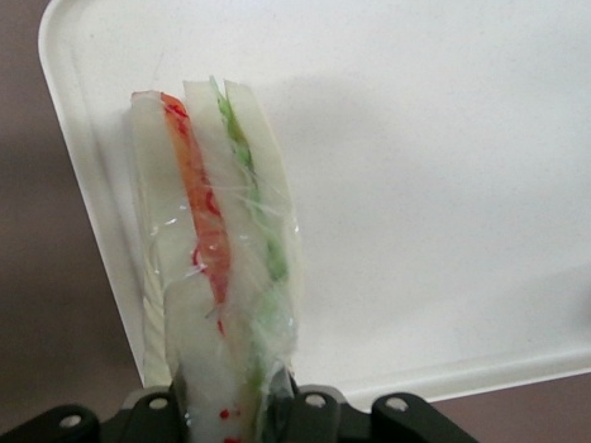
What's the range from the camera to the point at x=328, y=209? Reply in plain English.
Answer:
The depth at the point at x=328, y=209 is 272mm.
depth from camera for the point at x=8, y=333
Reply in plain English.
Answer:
The point at x=8, y=333 sits 286mm from the camera.
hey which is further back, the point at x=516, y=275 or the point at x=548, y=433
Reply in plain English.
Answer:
Seen from the camera, of the point at x=516, y=275 and the point at x=548, y=433 the further one is the point at x=548, y=433.
